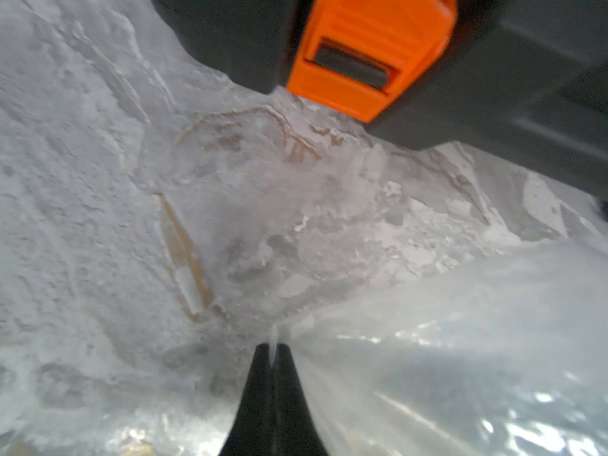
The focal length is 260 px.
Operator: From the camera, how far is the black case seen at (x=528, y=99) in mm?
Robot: 78 millimetres
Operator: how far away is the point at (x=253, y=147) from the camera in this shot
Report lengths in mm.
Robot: 112 millimetres
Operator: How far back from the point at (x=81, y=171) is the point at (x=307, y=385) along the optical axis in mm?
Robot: 24 millimetres
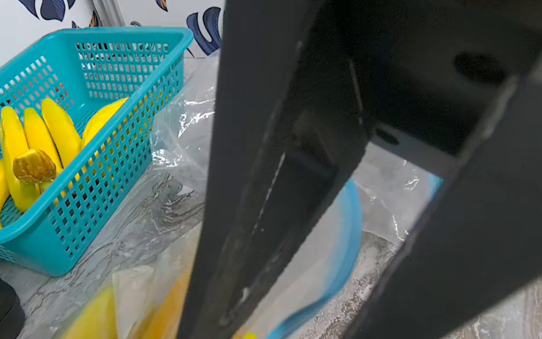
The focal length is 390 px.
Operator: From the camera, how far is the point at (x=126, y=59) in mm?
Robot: 573 millimetres
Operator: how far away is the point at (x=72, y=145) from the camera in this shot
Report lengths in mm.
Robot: 482 millimetres
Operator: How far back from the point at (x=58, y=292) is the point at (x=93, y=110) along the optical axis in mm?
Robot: 253 millimetres
